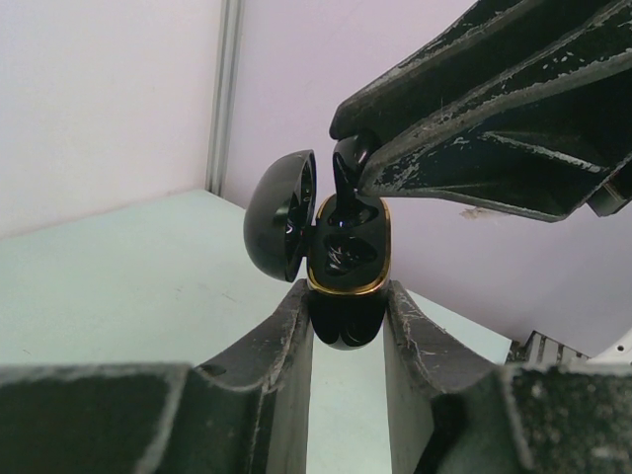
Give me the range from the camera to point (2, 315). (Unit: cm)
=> Its depth is about 53 cm.
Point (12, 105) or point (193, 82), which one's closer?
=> Point (12, 105) sits closer.
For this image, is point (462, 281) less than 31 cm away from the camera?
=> No
